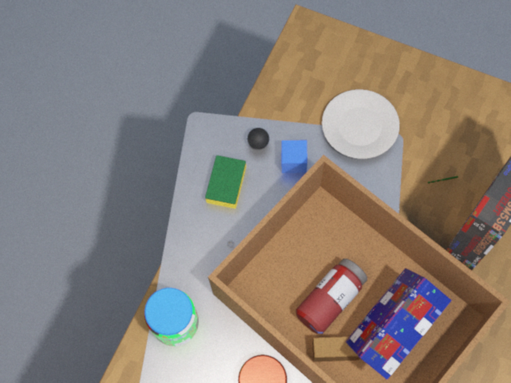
**Question:** Of the block at x=294, y=156 and pixel x=239, y=47, which one is farther from the camera?
**Answer:** Of the two, pixel x=239, y=47 and the block at x=294, y=156, the farther is pixel x=239, y=47.

**Question:** Of the sponge at x=225, y=181 and pixel x=114, y=325, which one is farther from the camera?
**Answer:** Of the two, pixel x=114, y=325 and the sponge at x=225, y=181, the farther is pixel x=114, y=325.

**Question:** Of the box at x=332, y=349 and pixel x=88, y=108, which one is farther from the camera?
**Answer:** Of the two, pixel x=88, y=108 and the box at x=332, y=349, the farther is pixel x=88, y=108.

